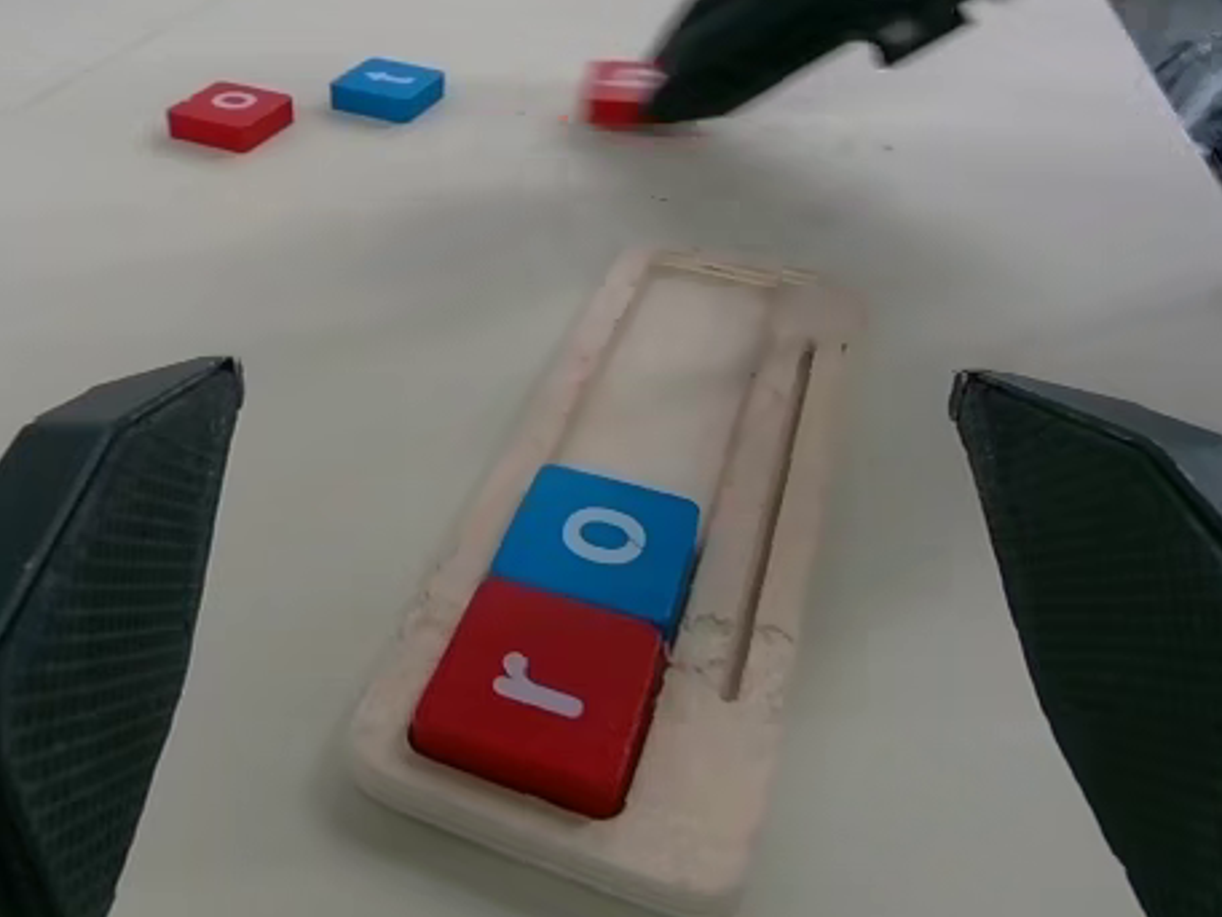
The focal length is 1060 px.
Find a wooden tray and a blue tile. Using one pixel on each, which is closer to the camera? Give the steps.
Wooden tray: at (700, 371), depth: about 25.1 cm
Blue tile: at (606, 542), depth: about 18.5 cm
Compare the depths: 18.5 < 25.1
Answer: blue tile
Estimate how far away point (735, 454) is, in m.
0.223
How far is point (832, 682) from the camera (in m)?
0.184
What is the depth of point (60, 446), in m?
0.073
